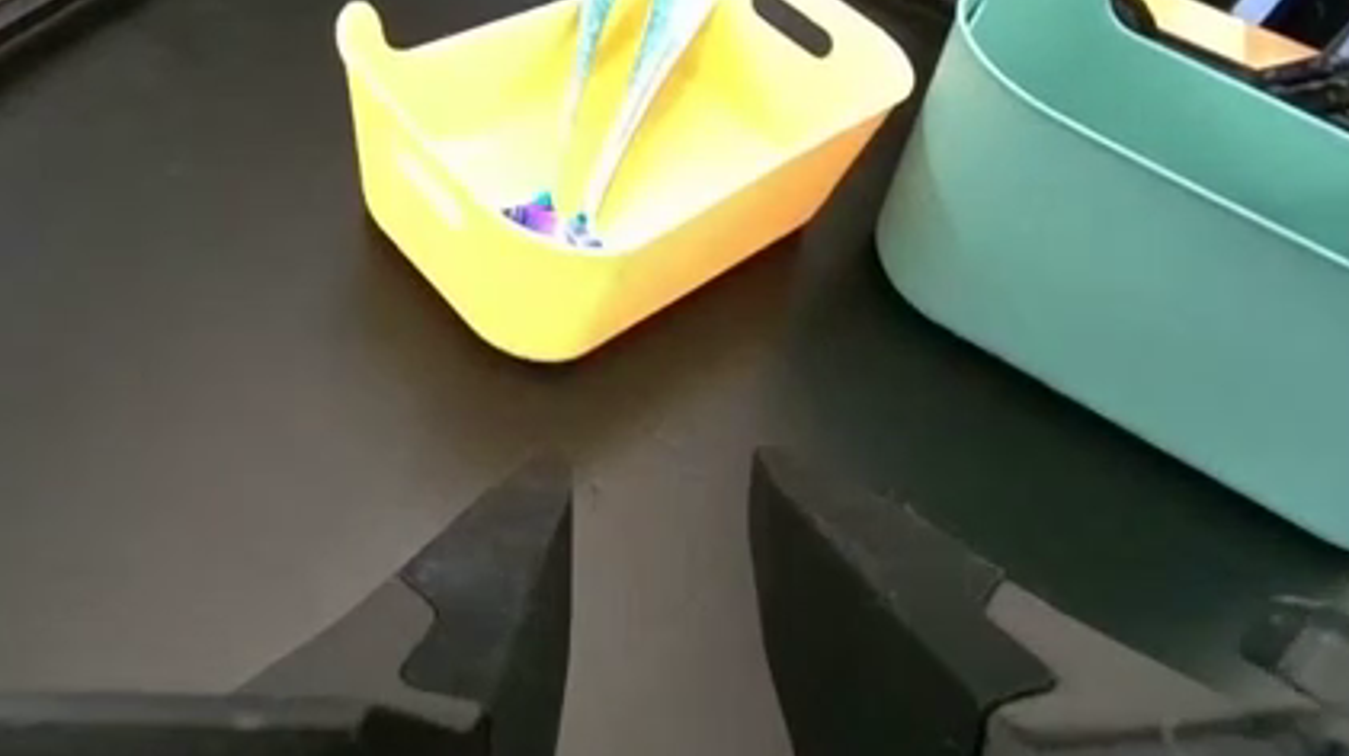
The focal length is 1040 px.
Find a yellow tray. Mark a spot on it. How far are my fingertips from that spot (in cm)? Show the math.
Where the fingertips would meet: at (656, 486), depth ≈ 11.0 cm
Yellow tray: at (767, 113), depth ≈ 46.1 cm
Forward = object depth - fingertip depth = 46.1 - 11.0 = 35.1 cm
Right of the fingertips ≈ 8.2 cm
Down from the fingertips ≈ -10.4 cm
Total distance = sqrt(forward^2 + right^2 + down^2) = sqrt(35.1^2 + 8.2^2 + (-10.4)^2) = 37.5 cm
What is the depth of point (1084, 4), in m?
0.467
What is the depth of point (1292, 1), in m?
0.837
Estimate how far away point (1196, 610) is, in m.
0.354
